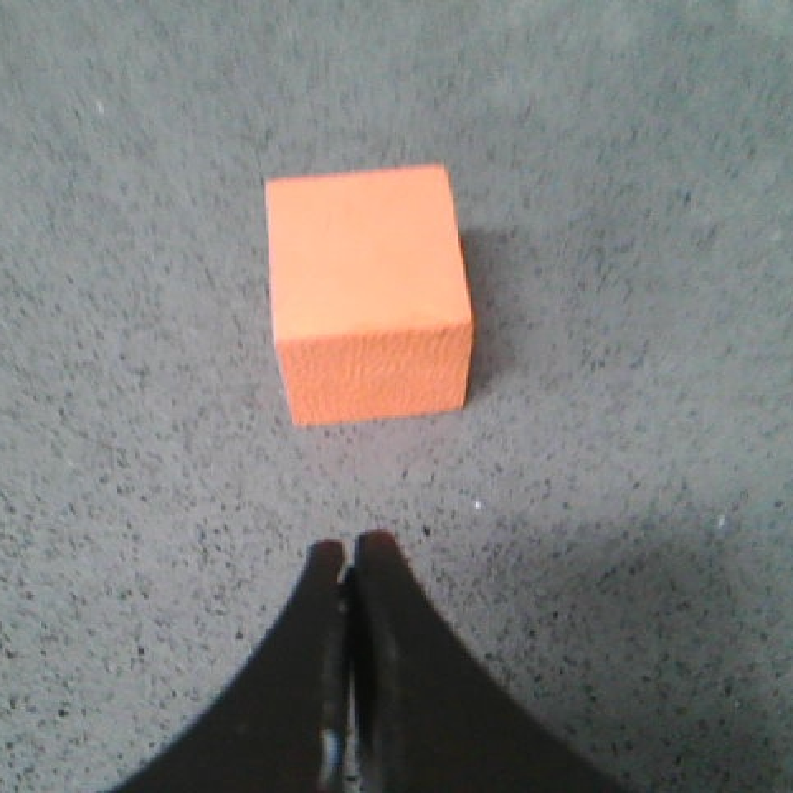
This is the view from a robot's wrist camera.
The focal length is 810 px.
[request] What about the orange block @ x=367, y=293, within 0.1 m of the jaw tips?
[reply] No
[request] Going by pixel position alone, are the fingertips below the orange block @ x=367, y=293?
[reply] Yes
